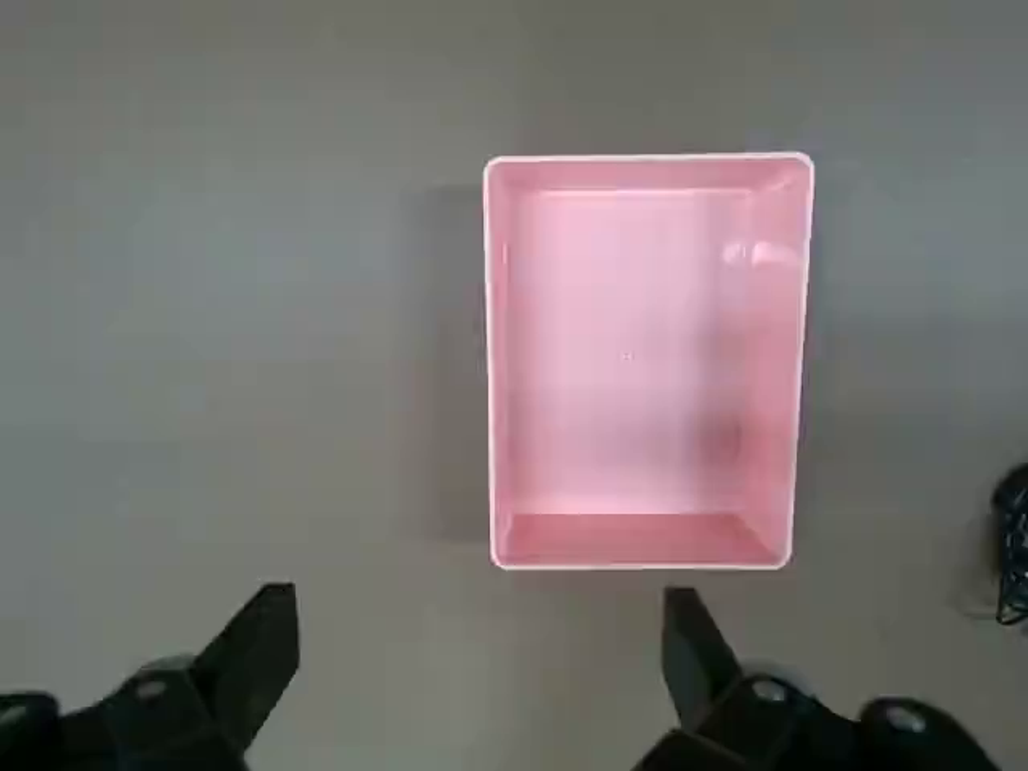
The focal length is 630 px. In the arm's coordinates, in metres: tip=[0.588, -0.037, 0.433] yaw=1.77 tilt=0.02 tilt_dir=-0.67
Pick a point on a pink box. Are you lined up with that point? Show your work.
Pink box: pixel (643, 352)
Where the gripper would land: (524, 382)
Offset right in the image ≈ 0.109 m
Offset up in the image ≈ 0.027 m
Image right, in the arm's axes = (cos(yaw), sin(yaw)) = (cos(1.77), sin(1.77)) = (-0.198, 0.980)
Image up, in the arm's axes = (-sin(yaw), cos(yaw)) = (-0.980, -0.198)
Move = offset right × image right + offset up × image up = 0.109 × (-0.198, 0.980) + 0.027 × (-0.980, -0.198) = (-0.048, 0.101) m
Target = tip + move = (0.588, -0.037) + (-0.048, 0.101) = (0.540, 0.064) m
Distance to move = √((-0.048)² + 0.101²) = 0.112 m
Lined up (within 0.02 m)? 0.112 ≥ 0.02, so no
